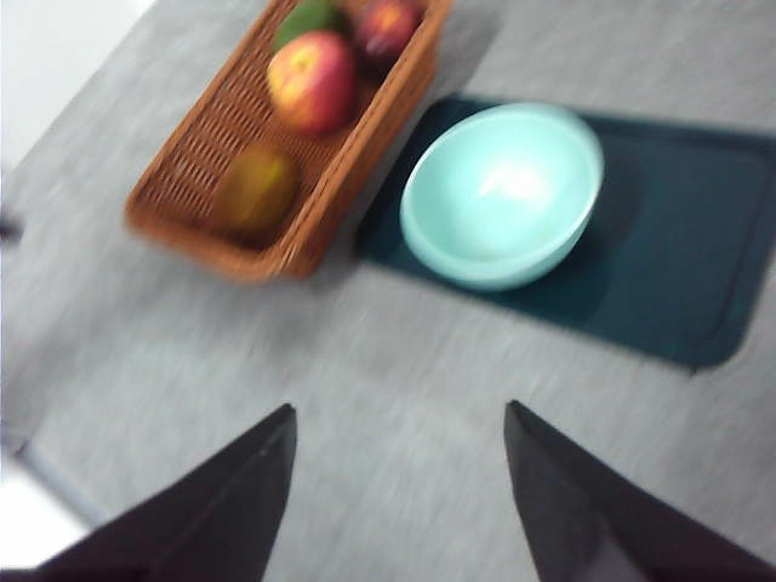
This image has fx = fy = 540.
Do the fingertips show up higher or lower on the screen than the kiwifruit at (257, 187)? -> lower
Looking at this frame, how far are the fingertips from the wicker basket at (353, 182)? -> about 328 mm
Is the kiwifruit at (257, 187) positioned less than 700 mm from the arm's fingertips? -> yes
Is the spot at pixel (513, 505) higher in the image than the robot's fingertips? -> no
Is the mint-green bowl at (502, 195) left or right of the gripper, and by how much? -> right by 75 mm
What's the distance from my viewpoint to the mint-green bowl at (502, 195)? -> about 390 mm
